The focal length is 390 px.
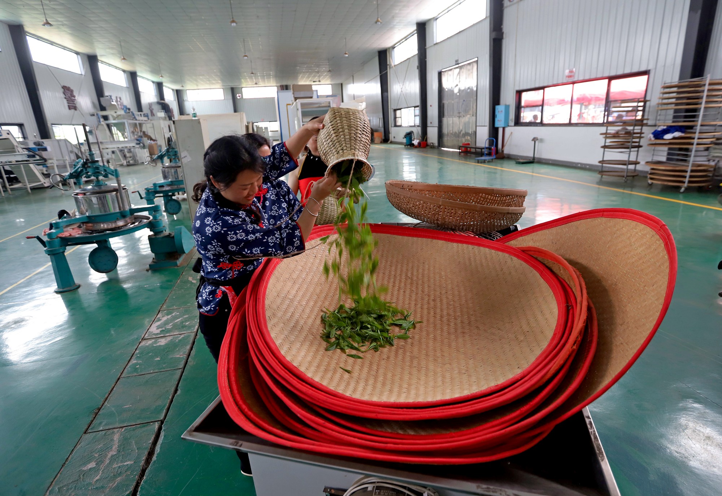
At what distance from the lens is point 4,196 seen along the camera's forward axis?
887 centimetres

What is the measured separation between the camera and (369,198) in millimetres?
6430

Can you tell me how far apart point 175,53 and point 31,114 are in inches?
242

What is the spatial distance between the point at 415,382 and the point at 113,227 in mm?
3425

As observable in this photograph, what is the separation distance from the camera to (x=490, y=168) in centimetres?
905

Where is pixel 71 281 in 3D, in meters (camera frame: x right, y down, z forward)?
(-2.64, 0.31, 3.54)

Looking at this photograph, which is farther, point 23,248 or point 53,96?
point 53,96

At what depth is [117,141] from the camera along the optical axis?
27.6ft

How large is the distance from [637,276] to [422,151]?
13705mm

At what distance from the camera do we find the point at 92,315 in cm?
301

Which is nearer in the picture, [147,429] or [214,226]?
[214,226]

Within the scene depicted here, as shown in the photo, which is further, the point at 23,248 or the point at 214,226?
the point at 23,248

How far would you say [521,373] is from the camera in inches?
39.0

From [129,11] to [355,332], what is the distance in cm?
1346

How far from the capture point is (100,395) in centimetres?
208

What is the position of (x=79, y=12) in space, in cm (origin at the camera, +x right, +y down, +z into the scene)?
(-785, -658, 1080)

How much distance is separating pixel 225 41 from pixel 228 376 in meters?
16.6

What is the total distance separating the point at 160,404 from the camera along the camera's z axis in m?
1.98

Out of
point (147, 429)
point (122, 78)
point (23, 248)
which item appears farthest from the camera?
point (122, 78)

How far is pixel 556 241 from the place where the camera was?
1528 mm

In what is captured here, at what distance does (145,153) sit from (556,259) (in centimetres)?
1681

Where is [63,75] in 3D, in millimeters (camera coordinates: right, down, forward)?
(-10940, -6337, 14258)

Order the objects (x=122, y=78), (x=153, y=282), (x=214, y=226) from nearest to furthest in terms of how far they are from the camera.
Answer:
(x=214, y=226) → (x=153, y=282) → (x=122, y=78)
